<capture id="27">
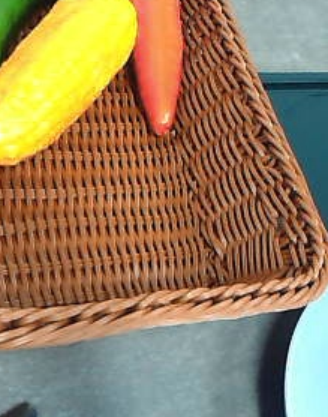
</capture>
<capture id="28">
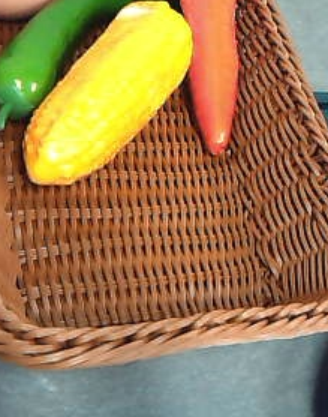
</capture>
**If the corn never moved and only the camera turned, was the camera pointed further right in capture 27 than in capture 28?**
Yes

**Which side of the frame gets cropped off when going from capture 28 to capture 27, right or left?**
Left

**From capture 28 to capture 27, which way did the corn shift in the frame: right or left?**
Left

